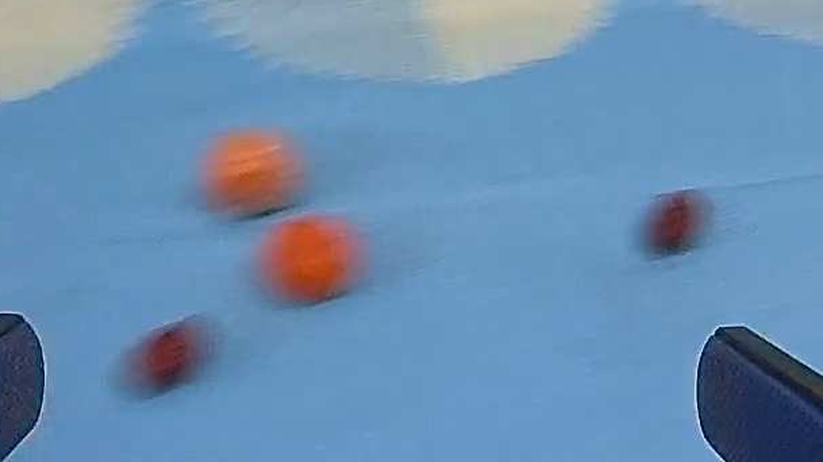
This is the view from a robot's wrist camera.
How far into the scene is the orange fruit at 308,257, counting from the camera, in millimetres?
410 millimetres

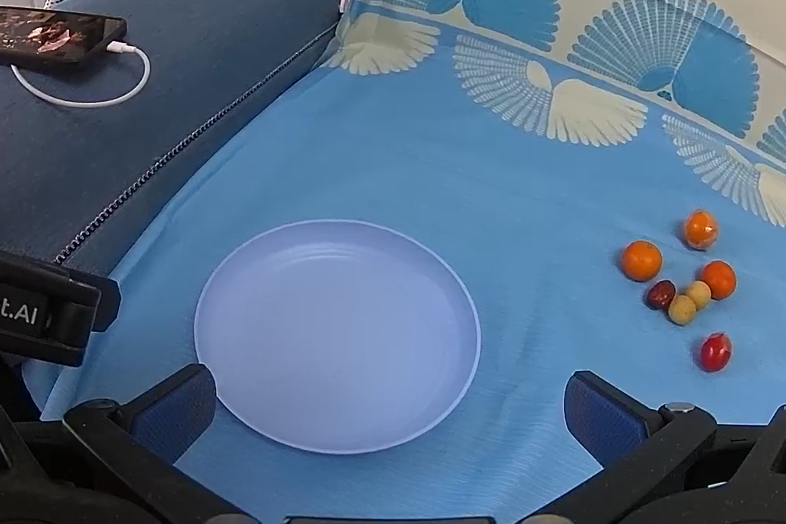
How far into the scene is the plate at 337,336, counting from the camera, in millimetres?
379 millimetres

